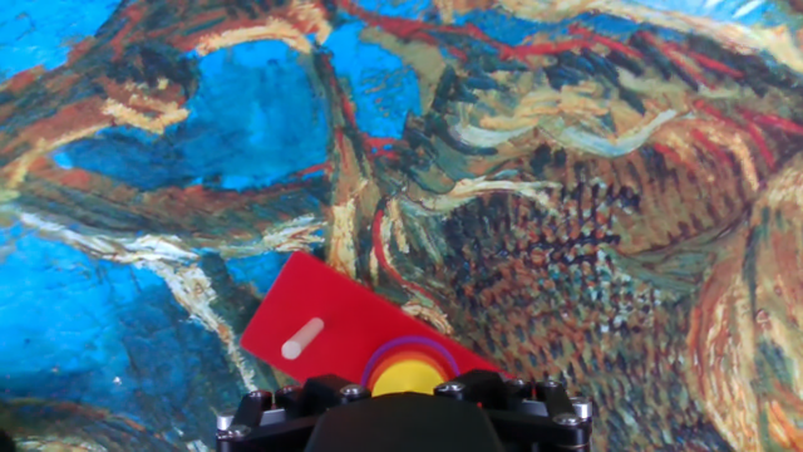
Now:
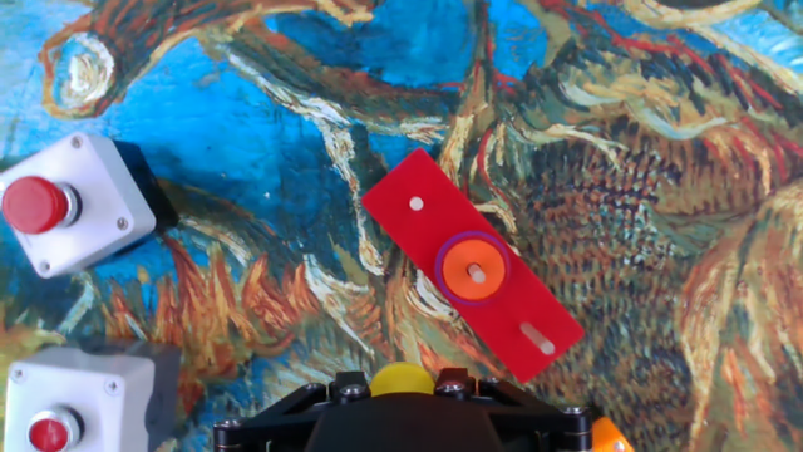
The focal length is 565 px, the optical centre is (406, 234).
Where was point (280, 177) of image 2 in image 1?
[127, 352]
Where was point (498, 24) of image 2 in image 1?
[350, 76]
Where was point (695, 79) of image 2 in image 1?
[621, 72]
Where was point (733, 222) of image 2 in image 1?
[724, 239]
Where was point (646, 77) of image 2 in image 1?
[557, 87]
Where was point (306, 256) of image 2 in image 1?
[192, 445]
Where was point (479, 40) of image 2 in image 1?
[333, 103]
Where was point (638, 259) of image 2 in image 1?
[618, 321]
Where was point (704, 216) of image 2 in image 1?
[685, 242]
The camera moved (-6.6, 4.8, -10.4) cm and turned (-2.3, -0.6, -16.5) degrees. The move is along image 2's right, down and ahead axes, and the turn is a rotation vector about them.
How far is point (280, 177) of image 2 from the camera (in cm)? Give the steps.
Match in image 1: (127, 352)
Lens distortion: small
With the camera's turn undone = (127, 352) rotated by (2.3, 0.6, 16.5) degrees = (117, 246)
Disparity in x = 117 - 280 = -163 px
Pixels from centre = 117 - 406 = -289 px
Depth = (focal length × move right - pixels from centre × move ahead) / disparity = (565 × (-6.6) - (-289) × (-10.4)) / (-163) = (-3729 - 3005.6) / (-163) = -6734.6 / (-163) = 41.3 cm
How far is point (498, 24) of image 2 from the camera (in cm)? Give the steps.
Match in image 1: (350, 76)
Lens distortion: small
With the camera's turn undone = (350, 76) rotated by (2.3, 0.6, 16.5) degrees = (406, 43)
Disparity in x = 406 - 498 = -92 px
Pixels from centre = 406 - 406 = 0 px
Depth = (focal length × move right - pixels from centre × move ahead) / disparity = (565 × (-6.6) - 0 × (-10.4)) / (-92) = (-3729 - 0) / (-92) = -3729 / (-92) = 40.5 cm
